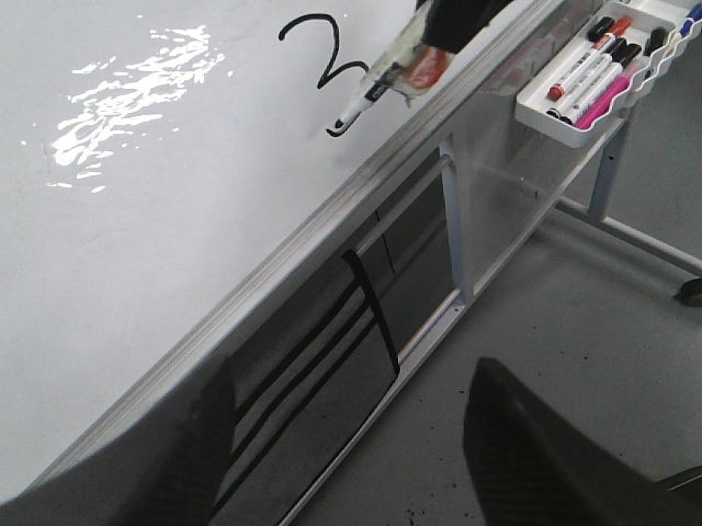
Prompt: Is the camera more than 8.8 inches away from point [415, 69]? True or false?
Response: True

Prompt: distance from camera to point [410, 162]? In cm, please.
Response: 41.0 centimeters

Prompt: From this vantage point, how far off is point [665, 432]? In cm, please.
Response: 100.8 centimeters

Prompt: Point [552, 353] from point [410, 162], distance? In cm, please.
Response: 86.8 centimeters

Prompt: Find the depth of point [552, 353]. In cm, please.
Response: 113.6 centimeters

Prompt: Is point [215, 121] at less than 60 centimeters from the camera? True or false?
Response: True

